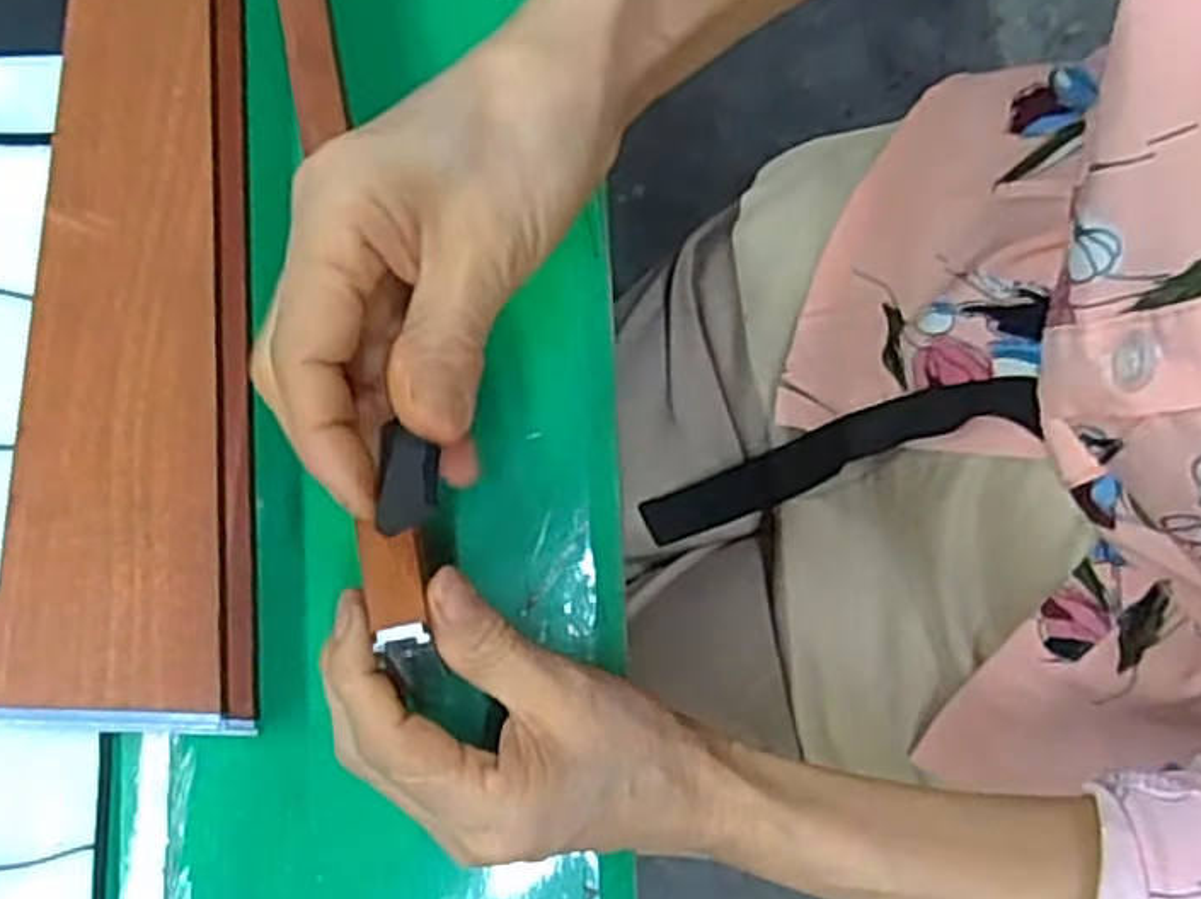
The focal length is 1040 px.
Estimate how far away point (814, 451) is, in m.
0.424
